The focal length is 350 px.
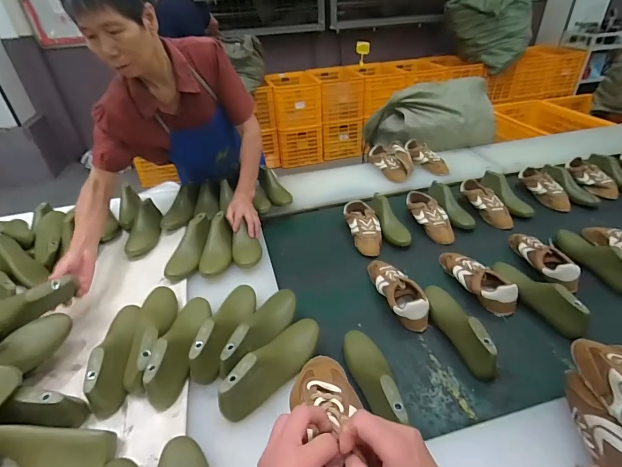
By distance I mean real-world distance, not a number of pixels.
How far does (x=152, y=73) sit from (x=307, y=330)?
758 mm

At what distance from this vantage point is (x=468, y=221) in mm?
1161

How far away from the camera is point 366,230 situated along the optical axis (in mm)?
1095

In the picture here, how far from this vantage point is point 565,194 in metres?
1.25

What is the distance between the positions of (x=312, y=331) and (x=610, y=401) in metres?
0.51

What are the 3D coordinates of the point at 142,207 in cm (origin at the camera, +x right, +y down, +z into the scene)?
(-54.8, -8.3, 114.0)

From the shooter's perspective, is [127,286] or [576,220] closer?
[127,286]

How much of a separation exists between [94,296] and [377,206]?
2.895ft

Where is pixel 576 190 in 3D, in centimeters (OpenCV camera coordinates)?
(97.7, -15.8, 128.6)

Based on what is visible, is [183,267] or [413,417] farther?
[183,267]

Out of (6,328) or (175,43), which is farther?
(175,43)

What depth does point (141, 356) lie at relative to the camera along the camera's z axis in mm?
652

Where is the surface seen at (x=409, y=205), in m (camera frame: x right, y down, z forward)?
(0.348, -0.099, 1.238)

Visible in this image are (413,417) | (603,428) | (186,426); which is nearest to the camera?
(603,428)

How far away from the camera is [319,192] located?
4.237ft

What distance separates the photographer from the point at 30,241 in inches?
40.54

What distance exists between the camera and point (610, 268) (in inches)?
36.74

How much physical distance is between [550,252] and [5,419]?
124.0 cm

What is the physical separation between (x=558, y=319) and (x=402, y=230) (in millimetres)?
456

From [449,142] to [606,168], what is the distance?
0.64 m

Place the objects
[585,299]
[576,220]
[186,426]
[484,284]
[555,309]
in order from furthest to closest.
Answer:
[576,220]
[585,299]
[484,284]
[555,309]
[186,426]

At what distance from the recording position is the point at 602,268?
3.129ft

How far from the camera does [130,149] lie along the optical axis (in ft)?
3.42
